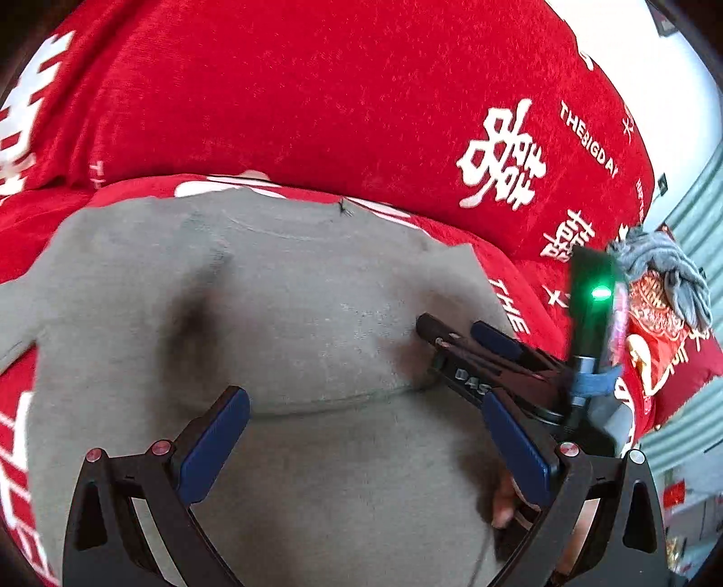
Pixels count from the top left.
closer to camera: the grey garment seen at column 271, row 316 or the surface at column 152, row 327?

the surface at column 152, row 327

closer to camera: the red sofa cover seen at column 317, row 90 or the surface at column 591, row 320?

the surface at column 591, row 320

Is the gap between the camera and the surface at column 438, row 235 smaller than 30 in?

yep

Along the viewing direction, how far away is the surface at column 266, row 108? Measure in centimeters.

approximately 22.7 cm

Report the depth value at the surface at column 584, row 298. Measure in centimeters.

approximately 10.1 cm

